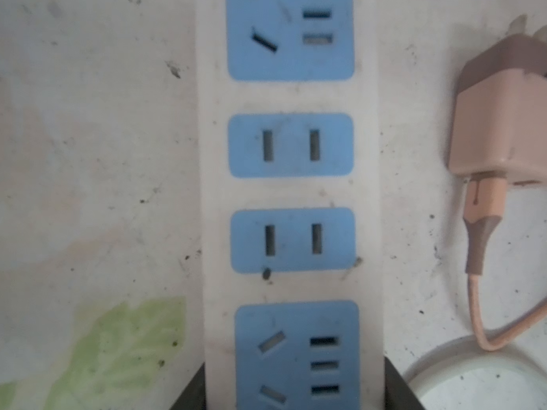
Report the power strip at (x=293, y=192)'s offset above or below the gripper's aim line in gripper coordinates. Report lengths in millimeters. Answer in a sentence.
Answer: The up/down move of the end effector in its own frame that lines it up with the power strip at (x=293, y=192) is 62 millimeters up.
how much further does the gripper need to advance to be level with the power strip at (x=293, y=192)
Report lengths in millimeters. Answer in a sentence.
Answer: Ignoring sideways offset, the power strip at (x=293, y=192) is ahead of the fingertips along the approach axis by 7 millimeters.
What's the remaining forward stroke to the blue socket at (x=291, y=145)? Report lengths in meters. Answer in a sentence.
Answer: Depth-wise, along the approach, the blue socket at (x=291, y=145) lies in front of the fingers by 0.013 meters.
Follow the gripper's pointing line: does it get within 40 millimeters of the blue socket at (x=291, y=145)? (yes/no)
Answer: no
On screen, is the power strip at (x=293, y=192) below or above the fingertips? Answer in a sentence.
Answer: In the shot, the power strip at (x=293, y=192) is above the fingertips.
